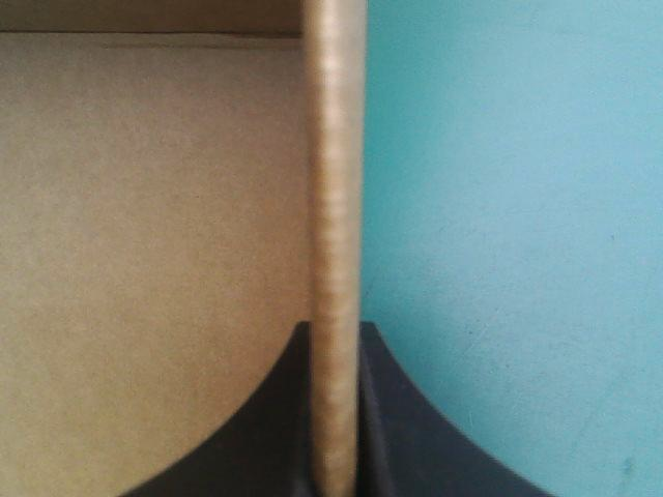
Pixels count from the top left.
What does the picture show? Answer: A close-up of a tan, cardboard-like edge dividing a brown surface from a teal one, with a dark tapered shape at the bottom.
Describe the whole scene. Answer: The view looks down on a brown, cardboard-like surface on the left and a teal surface with faint scuffs on the right. A blurry tan vertical edge runs down the middle between them. A dark, tapered shape, likely part of the gripper, sits at the bottom centre, partly hidden behind that edge.
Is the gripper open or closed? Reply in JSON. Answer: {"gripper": "closed"}
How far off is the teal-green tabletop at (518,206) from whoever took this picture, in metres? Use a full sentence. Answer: Relative to the camera, the teal-green tabletop at (518,206) sits at a depth of 0.377 m.
